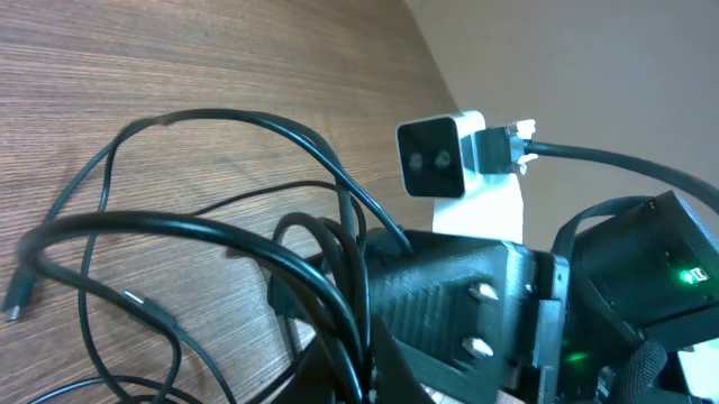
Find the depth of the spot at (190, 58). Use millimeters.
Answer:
around 336 millimeters
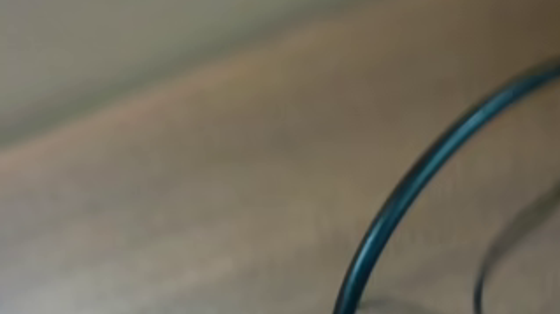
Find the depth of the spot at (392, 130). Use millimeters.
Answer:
around 392 millimeters
